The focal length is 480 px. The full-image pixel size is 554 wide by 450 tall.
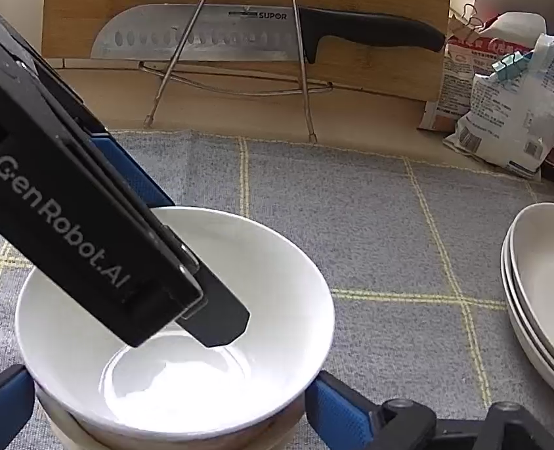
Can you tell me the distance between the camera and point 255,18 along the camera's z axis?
0.370m

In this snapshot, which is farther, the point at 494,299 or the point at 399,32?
the point at 399,32

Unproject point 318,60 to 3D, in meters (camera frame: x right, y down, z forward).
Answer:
(0.039, -0.138, 0.396)

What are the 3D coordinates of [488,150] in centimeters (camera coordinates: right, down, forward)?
(21.3, -7.5, 45.2)

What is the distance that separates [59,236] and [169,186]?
0.265 metres

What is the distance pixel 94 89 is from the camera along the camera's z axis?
0.443 metres

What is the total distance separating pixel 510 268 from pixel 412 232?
0.283ft

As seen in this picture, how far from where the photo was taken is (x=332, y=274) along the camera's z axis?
1.019 ft

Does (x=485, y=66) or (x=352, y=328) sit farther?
(x=485, y=66)

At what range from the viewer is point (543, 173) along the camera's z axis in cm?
47.6

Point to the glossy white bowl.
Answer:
(174, 385)

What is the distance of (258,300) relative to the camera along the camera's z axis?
0.171m

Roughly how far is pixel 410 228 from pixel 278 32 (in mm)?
185

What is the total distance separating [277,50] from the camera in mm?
386

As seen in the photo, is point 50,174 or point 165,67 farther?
point 165,67

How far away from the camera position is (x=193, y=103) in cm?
43.9

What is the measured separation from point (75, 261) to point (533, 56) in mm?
455

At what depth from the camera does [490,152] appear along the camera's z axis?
45.2 centimetres
